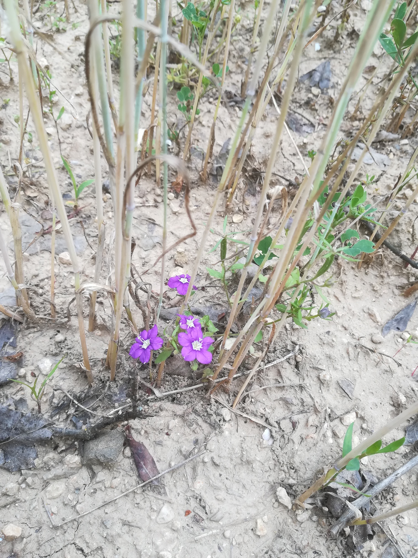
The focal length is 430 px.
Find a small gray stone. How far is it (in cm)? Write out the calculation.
Position in the image: (103, 449)
Edge pixels: (82, 461), (124, 436)
Span in pixels = √((124 − 82)² + (461 − 436)²) = 49 px
Actual span ≈ 2.8 cm
Depth = focal length × actual span / span in pixels = 430 × 2.8 / 49 = 24.6 cm
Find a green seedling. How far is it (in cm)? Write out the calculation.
Position in the image: (365, 454)
Edge pixels: (324, 485), (404, 436)
Span in pixels = √((404 − 324)² + (485 − 436)²) = 94 px
Actual span ≈ 4.5 cm
Depth = focal length × actual span / span in pixels = 430 × 4.5 / 94 = 20.6 cm
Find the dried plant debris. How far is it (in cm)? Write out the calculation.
Position in the image: (142, 459)
Edge pixels: (125, 426), (155, 484)
Span in pixels = √((155 − 125)² + (484 − 426)²) = 65 px
Actual span ≈ 3.9 cm
Depth = focal length × actual span / span in pixels = 430 × 3.9 / 65 = 25.8 cm
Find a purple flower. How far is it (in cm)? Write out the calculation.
Position in the image: (196, 346)
Edge pixels: (182, 332), (210, 361)
Span in pixels = √((210 − 182)² + (361 − 332)²) = 40 px
Actual span ≈ 2.3 cm
Depth = focal length × actual span / span in pixels = 430 × 2.3 / 40 = 24.7 cm
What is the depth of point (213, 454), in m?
0.264
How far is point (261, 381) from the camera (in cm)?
29.0
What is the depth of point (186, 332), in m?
0.250
